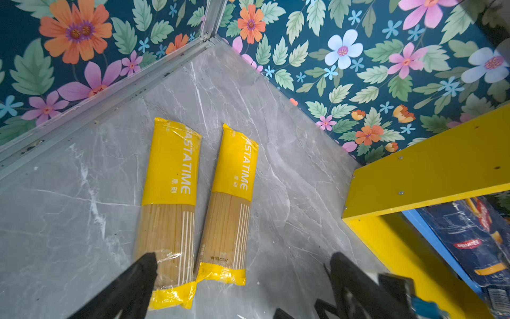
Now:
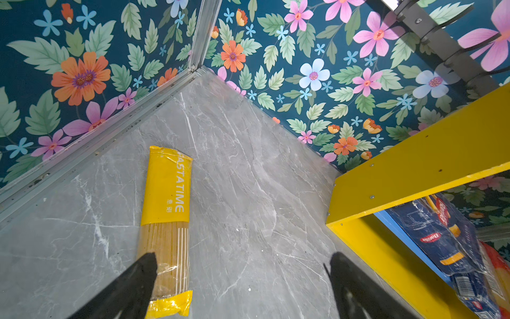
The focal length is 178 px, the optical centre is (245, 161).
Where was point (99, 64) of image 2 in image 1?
[98, 15]
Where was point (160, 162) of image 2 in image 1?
[165, 136]
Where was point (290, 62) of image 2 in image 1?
[317, 33]
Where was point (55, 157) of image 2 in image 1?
[50, 123]
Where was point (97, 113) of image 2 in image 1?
[97, 77]
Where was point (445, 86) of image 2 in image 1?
[505, 69]
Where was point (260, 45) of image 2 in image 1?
[283, 11]
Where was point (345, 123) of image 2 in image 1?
[372, 109]
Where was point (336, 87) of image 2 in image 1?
[368, 65]
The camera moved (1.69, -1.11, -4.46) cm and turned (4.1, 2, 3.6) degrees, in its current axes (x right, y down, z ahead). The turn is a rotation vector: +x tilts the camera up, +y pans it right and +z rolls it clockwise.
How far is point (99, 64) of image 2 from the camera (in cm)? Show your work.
Match in image 1: (98, 15)
Lens distortion: small, but non-square pixels can throw off triangulation
Depth by eye ≈ 33.0 cm
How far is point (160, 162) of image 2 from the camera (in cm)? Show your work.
Match in image 1: (165, 136)
Lens distortion: small
Without the rotation = (165, 136) rotated by (-4.1, -2, -3.6) degrees = (157, 154)
Shift in y = 154 − 162 = -8 px, too small to triangulate
Depth by eye ≈ 35.1 cm
